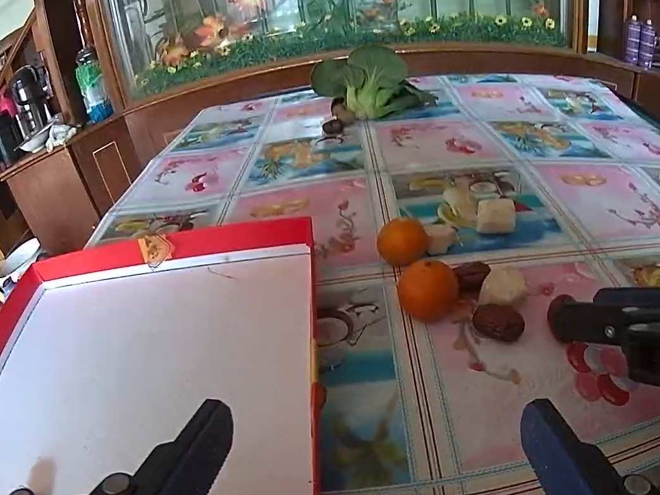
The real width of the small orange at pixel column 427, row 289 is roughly 1.3 inches.
